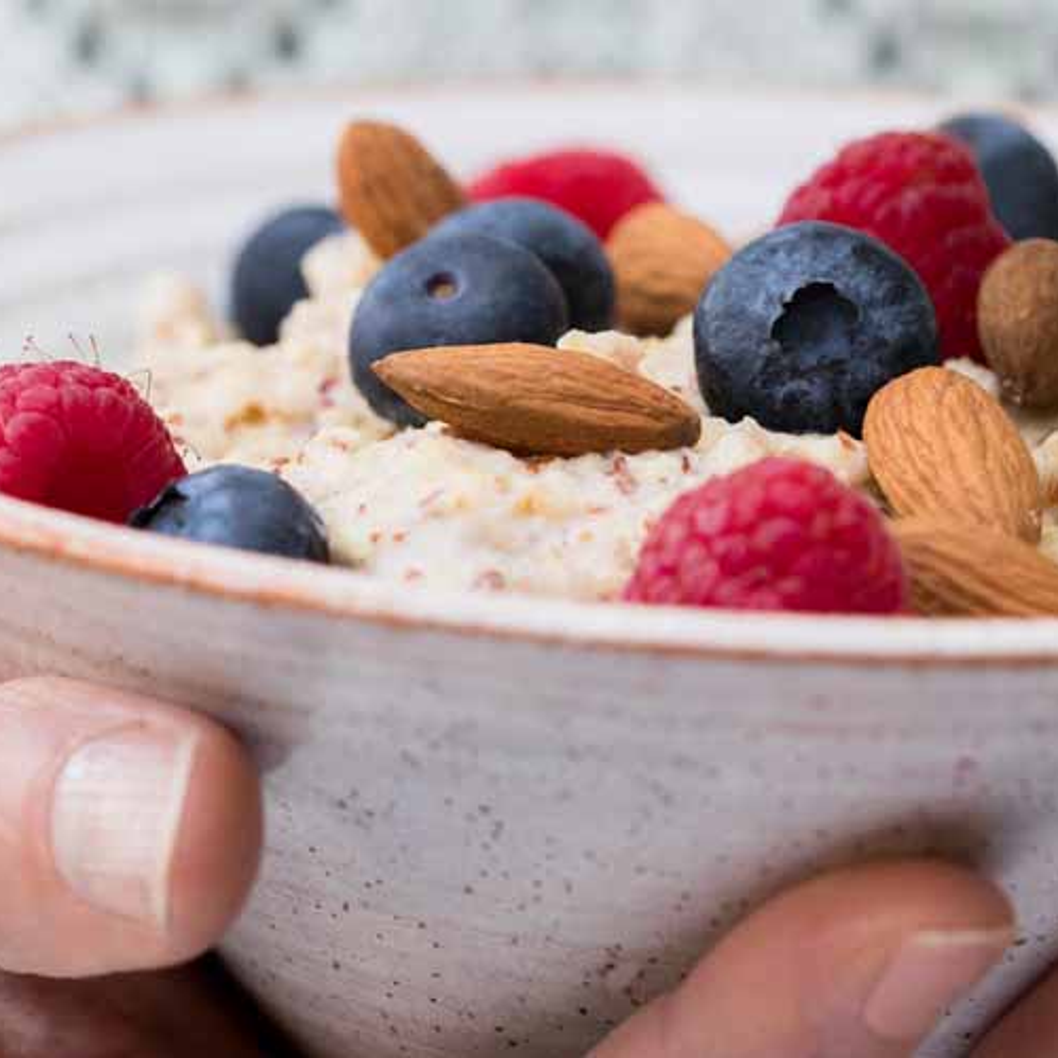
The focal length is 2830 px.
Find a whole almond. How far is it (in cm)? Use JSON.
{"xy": [538, 400], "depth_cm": 21.0}
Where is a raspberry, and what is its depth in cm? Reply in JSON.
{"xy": [771, 546], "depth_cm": 18.0}
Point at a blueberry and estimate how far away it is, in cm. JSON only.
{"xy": [811, 329], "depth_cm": 22.0}
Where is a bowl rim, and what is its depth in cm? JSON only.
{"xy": [695, 631], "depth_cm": 16.4}
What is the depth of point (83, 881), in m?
0.183
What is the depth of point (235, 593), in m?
0.168
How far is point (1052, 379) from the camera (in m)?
0.230
